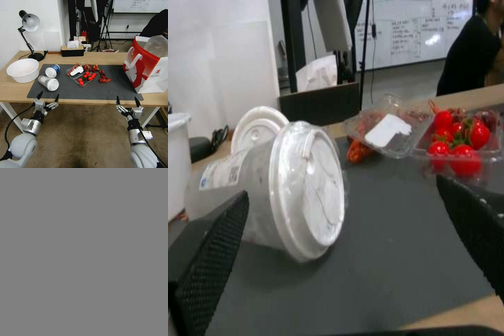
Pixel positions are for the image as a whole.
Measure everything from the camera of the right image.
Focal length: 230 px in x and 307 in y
Query: how far is the white lid located at [308, 186] from point [375, 34] in real life
Options: 130.0 centimetres | 258.5 centimetres
Result: 258.5 centimetres
Query: For this photo, is point [433, 224] or the white lid located at [308, 186] closer to the camera?
Options: point [433, 224] | the white lid located at [308, 186]
Result: the white lid located at [308, 186]
Query: Can you tell how far point [314, 298] is from the camera?
Options: 33.4 centimetres | 15.7 centimetres
Result: 15.7 centimetres
Query: Depth comparison between point [223, 212] and point [313, 100]: which is farther?
Options: point [223, 212] | point [313, 100]
Result: point [313, 100]
Query: Which is closer: point [375, 34], point [190, 16]?
Options: point [190, 16] | point [375, 34]
Result: point [190, 16]
Query: Find the distance between point [369, 94] and the camera.
Options: 280.1 centimetres | 131.9 centimetres | 594.9 centimetres | 1263.7 centimetres
Result: 280.1 centimetres
